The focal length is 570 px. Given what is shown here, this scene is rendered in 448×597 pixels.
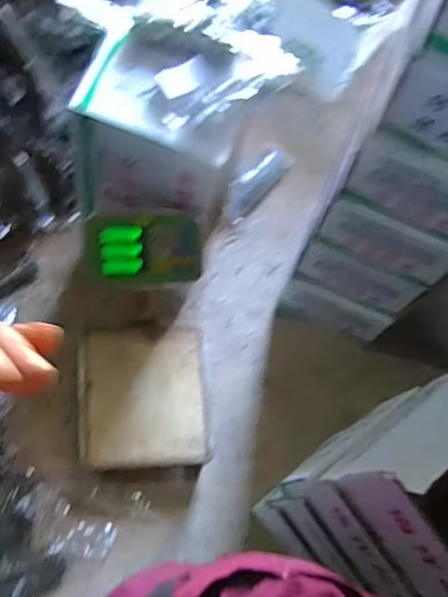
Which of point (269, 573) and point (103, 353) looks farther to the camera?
point (103, 353)

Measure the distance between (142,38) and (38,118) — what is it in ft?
1.34

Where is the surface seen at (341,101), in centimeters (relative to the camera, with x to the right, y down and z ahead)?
(35.6, -58.9, 184.5)

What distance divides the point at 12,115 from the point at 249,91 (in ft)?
2.04

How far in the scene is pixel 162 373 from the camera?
4.374ft

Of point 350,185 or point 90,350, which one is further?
point 90,350

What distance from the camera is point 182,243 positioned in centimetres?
121.0

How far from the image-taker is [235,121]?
1.09 metres

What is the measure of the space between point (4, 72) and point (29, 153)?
17.8cm

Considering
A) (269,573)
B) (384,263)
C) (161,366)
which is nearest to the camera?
(269,573)

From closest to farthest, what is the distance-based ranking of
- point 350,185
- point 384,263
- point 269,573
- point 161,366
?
1. point 269,573
2. point 350,185
3. point 384,263
4. point 161,366

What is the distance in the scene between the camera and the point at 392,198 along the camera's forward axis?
107.6 cm

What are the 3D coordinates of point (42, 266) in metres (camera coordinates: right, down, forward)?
(-0.476, -0.079, 1.505)

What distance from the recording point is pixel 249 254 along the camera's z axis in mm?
1632

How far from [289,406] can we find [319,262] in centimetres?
38.4

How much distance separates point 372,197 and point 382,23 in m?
0.81

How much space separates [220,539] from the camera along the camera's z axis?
1303 millimetres

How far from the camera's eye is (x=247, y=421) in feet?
4.75

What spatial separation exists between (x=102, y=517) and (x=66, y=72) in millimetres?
1064

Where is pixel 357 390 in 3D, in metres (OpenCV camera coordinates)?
(0.339, 0.238, 1.446)

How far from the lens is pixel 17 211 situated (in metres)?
1.44

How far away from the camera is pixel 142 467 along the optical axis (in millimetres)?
1269

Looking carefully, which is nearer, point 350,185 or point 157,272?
point 350,185
